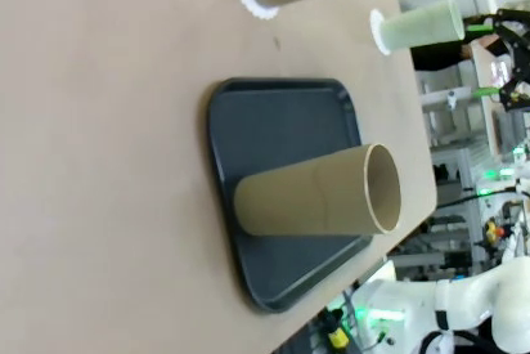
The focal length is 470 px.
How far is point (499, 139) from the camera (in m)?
2.212
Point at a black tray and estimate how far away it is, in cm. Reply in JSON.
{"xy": [266, 122], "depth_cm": 54.4}
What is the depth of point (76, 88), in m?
0.325
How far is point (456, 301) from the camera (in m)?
0.941
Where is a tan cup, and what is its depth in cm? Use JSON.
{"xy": [341, 193], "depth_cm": 40.6}
